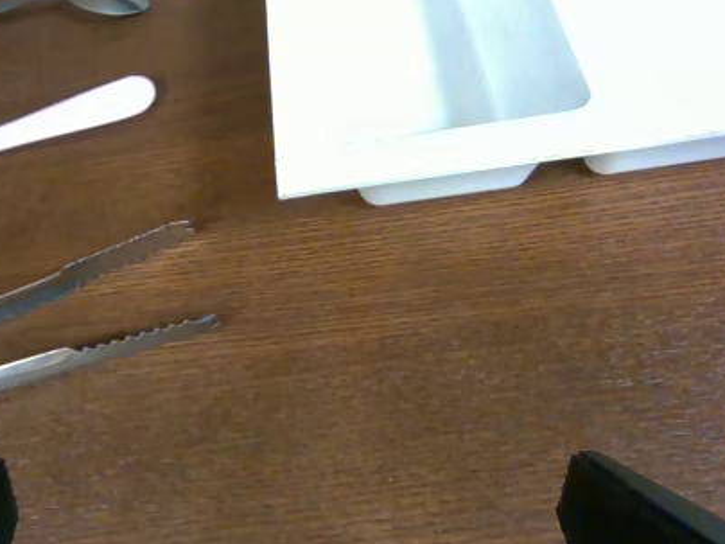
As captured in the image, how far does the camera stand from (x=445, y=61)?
24.6 cm

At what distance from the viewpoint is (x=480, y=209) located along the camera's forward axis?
212 millimetres

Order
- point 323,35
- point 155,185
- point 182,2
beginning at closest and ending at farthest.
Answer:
point 323,35, point 155,185, point 182,2

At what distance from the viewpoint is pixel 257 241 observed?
211mm

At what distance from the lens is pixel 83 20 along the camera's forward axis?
0.28 meters

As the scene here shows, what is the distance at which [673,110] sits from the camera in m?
0.17

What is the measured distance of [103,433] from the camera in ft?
0.59

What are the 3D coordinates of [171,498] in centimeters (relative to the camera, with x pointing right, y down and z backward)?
(-5.8, 6.9, -17.0)

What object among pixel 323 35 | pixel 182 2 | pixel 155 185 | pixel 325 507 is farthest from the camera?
pixel 182 2

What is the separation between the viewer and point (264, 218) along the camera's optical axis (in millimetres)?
215

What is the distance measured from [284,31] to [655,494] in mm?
165

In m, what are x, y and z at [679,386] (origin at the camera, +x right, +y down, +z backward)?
(0.091, 0.033, -0.180)

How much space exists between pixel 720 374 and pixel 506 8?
155 millimetres

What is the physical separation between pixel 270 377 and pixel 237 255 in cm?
4.8

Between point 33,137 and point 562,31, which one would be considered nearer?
point 562,31

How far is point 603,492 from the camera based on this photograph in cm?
8.8

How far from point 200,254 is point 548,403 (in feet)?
0.41

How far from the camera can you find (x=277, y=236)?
212mm

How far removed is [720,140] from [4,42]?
315 mm

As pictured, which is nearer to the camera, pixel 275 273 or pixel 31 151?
pixel 275 273

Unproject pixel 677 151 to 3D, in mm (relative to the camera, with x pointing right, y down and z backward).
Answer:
(105, -40, -210)

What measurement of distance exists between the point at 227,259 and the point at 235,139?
5.6 cm
